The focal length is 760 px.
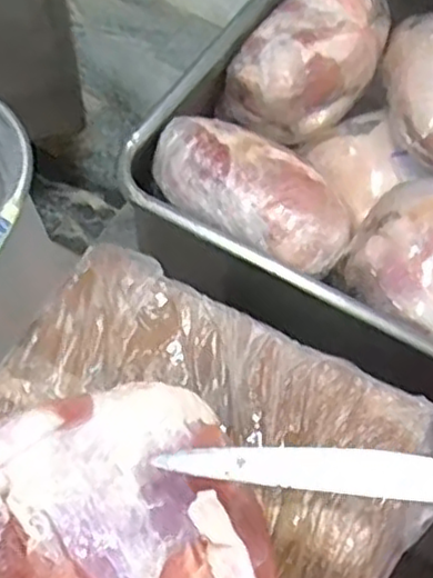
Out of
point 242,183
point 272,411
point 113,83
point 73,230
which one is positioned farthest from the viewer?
point 113,83

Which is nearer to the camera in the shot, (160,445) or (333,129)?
(160,445)

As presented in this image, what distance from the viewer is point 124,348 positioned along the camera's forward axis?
30.07 inches

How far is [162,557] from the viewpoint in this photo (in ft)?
1.662

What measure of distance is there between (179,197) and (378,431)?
0.375 meters

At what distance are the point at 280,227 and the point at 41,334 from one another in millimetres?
303

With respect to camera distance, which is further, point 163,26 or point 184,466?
point 163,26

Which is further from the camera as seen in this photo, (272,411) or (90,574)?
(272,411)

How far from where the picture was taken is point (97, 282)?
786 mm

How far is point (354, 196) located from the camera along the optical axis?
105.0cm

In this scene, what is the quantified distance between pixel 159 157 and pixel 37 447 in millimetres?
492

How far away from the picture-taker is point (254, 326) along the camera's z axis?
0.780m

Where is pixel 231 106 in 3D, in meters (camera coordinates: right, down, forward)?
(0.021, -0.262, 1.068)

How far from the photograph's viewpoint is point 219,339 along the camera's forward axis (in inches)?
30.23

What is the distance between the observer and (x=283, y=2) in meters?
1.075

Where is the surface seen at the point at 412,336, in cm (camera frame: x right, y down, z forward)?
(22.1, 5.3, 84.7)

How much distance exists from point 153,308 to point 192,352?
62 mm

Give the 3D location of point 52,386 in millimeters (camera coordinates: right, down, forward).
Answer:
(-155, 92, 742)

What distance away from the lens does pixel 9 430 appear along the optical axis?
0.549 m

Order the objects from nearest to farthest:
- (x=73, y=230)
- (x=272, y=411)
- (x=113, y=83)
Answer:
1. (x=272, y=411)
2. (x=73, y=230)
3. (x=113, y=83)

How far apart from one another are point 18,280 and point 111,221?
746mm

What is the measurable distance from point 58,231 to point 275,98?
75.1 cm

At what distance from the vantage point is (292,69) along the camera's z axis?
1.032 meters
